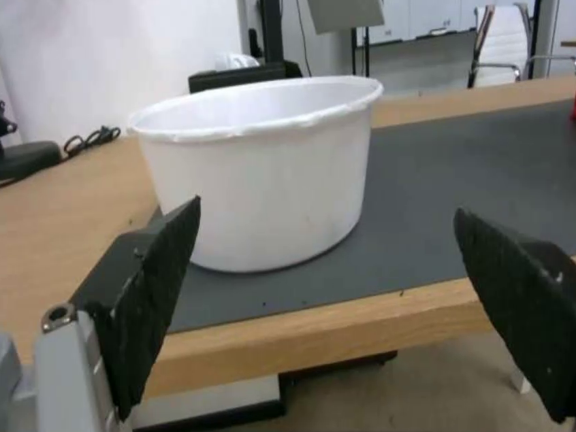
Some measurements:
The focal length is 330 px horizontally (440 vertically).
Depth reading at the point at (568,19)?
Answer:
Around 289.8 centimeters.
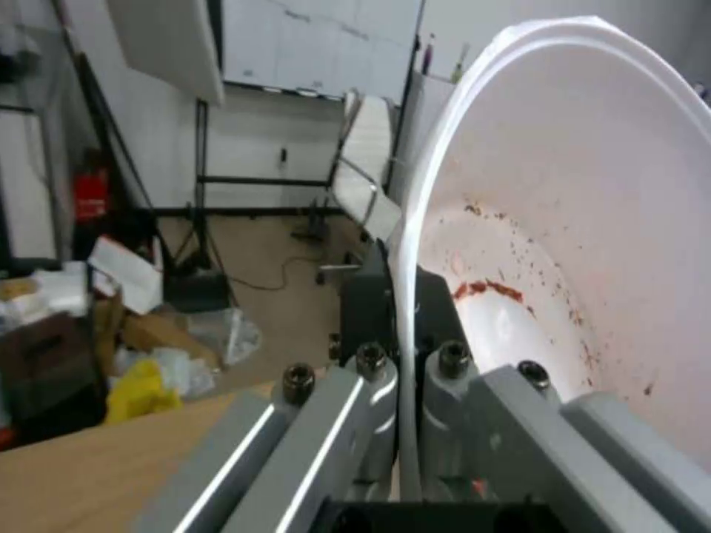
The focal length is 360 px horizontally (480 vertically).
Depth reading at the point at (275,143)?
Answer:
Around 299.0 centimeters.
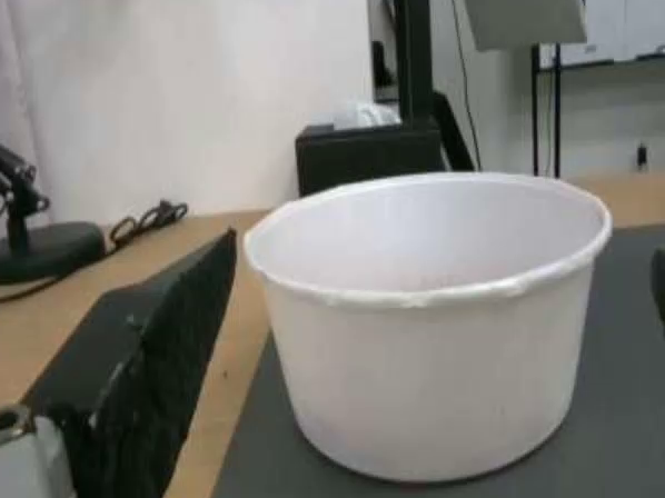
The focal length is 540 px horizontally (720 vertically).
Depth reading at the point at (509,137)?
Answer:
Around 310.2 centimeters.
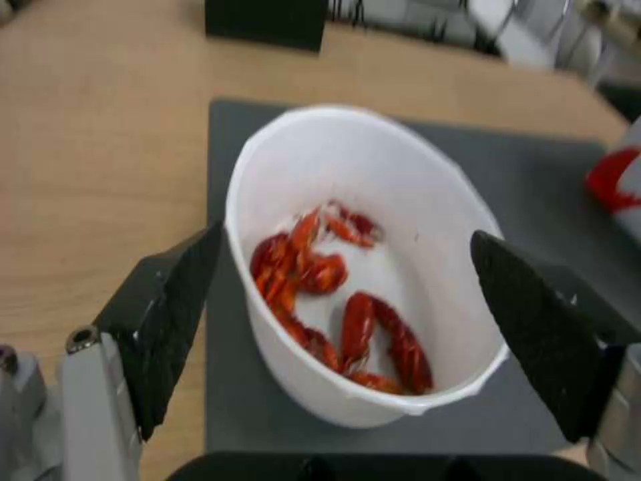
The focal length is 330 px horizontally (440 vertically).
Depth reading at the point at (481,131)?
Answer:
Around 59.1 centimeters.
